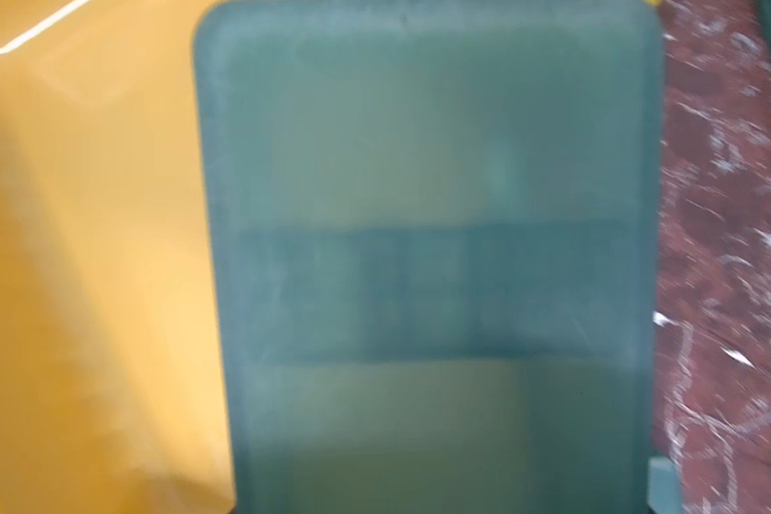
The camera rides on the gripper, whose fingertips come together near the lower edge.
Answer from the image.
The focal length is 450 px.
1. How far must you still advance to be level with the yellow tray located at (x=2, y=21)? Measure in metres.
About 0.236 m along the axis.
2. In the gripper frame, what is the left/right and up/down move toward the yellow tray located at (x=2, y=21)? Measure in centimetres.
You'd move 26.5 cm left and 8.3 cm up.
